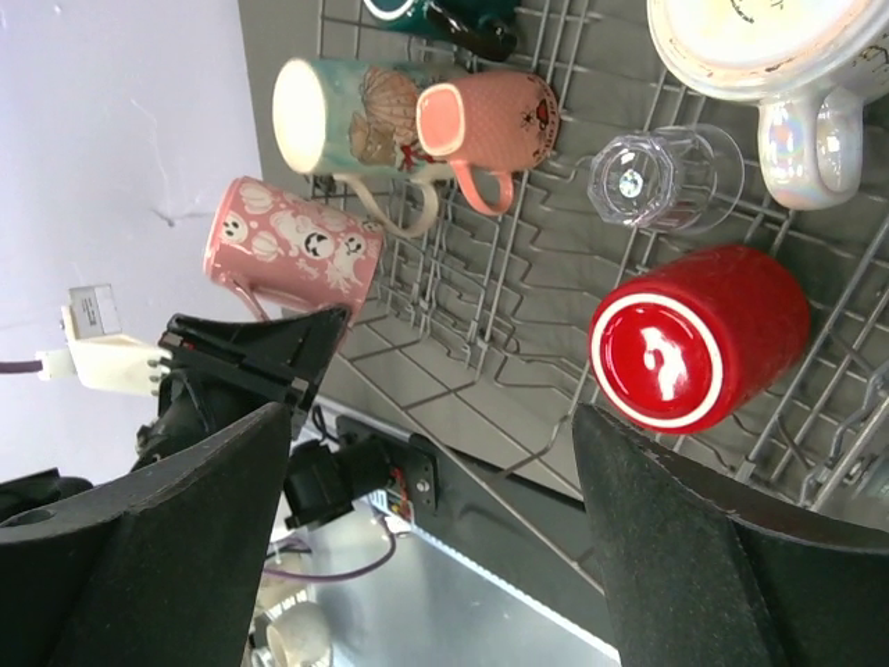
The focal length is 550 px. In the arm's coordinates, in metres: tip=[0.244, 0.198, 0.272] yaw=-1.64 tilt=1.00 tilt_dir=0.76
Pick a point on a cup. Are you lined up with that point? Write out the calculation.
Cup: at (692, 336)
Going straight down, the gripper lands at: (689, 324)
Error right in the picture ~ 0.002 m
Error up in the picture ~ -0.005 m
Picture right, in the arm's axes = (cos(yaw), sin(yaw)) = (cos(-1.64), sin(-1.64)) = (-0.069, -0.998)
Picture up, in the arm's axes = (-sin(yaw), cos(yaw)) = (0.998, -0.069)
Move = error right * picture right + error up * picture up = 0.002 * (-0.069, -0.998) + (-0.005) * (0.998, -0.069) = (-0.005, -0.002) m
Goal = tip + move = (0.244, 0.198) + (-0.005, -0.002) = (0.239, 0.196) m
Length of the move = sqrt((-0.005)**2 + (-0.002)**2) = 0.005 m
Lined up (within 0.02 m)? 0.005 < 0.02, so yes
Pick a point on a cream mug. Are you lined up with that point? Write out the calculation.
Cream mug: at (807, 61)
Going straight down, the gripper lands at: (689, 324)
Error right in the picture ~ 0.040 m
Error up in the picture ~ 0.102 m
Picture right, in the arm's axes = (cos(yaw), sin(yaw)) = (cos(-1.64), sin(-1.64)) = (-0.069, -0.998)
Picture up, in the arm's axes = (-sin(yaw), cos(yaw)) = (0.998, -0.069)
Move = error right * picture right + error up * picture up = 0.040 * (-0.069, -0.998) + 0.102 * (0.998, -0.069) = (0.099, -0.047) m
Goal = tip + move = (0.244, 0.198) + (0.099, -0.047) = (0.343, 0.151) m
Length of the move = sqrt(0.099**2 + (-0.047)**2) = 0.110 m
Lined up (within 0.02 m)? 0.110 >= 0.02, so no
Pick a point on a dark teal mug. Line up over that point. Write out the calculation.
Dark teal mug: at (477, 27)
Going straight down, the gripper lands at: (689, 324)
Error right in the picture ~ -0.186 m
Error up in the picture ~ 0.168 m
Picture right, in the arm's axes = (cos(yaw), sin(yaw)) = (cos(-1.64), sin(-1.64)) = (-0.069, -0.998)
Picture up, in the arm's axes = (-sin(yaw), cos(yaw)) = (0.998, -0.069)
Move = error right * picture right + error up * picture up = -0.186 * (-0.069, -0.998) + 0.168 * (0.998, -0.069) = (0.180, 0.174) m
Goal = tip + move = (0.244, 0.198) + (0.180, 0.174) = (0.424, 0.372) m
Length of the move = sqrt(0.180**2 + 0.174**2) = 0.250 m
Lined up already (within 0.02 m)? 0.250 >= 0.02, so no
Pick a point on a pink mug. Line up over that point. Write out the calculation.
Pink mug: at (492, 121)
Going straight down, the gripper lands at: (689, 324)
Error right in the picture ~ -0.149 m
Error up in the picture ~ 0.102 m
Picture right, in the arm's axes = (cos(yaw), sin(yaw)) = (cos(-1.64), sin(-1.64)) = (-0.069, -0.998)
Picture up, in the arm's axes = (-sin(yaw), cos(yaw)) = (0.998, -0.069)
Move = error right * picture right + error up * picture up = -0.149 * (-0.069, -0.998) + 0.102 * (0.998, -0.069) = (0.112, 0.142) m
Goal = tip + move = (0.244, 0.198) + (0.112, 0.142) = (0.356, 0.340) m
Length of the move = sqrt(0.112**2 + 0.142**2) = 0.181 m
Lined up already (within 0.02 m)? 0.181 >= 0.02, so no
